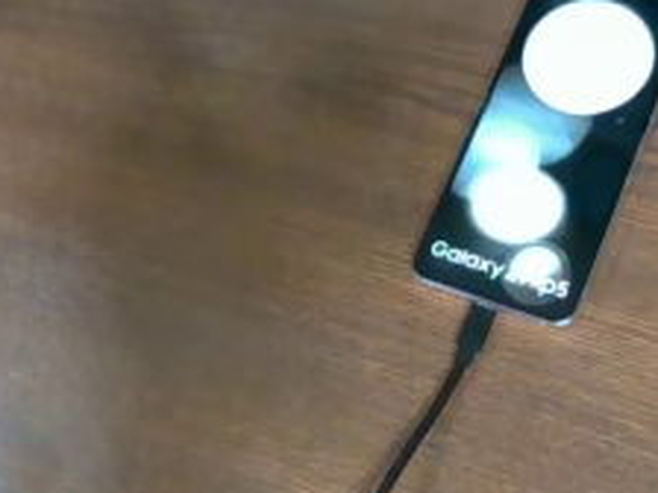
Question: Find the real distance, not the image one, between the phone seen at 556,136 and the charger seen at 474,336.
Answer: 9.4 centimetres.

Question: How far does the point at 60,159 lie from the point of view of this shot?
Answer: 47.6 centimetres.

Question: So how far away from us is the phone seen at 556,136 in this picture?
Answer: 40.1 centimetres.

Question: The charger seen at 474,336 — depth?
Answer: 38.1 centimetres.

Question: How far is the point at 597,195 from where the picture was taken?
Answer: 38.6 centimetres.

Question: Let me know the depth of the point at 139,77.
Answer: 48.1 centimetres.

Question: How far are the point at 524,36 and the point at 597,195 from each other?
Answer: 8.5 centimetres.

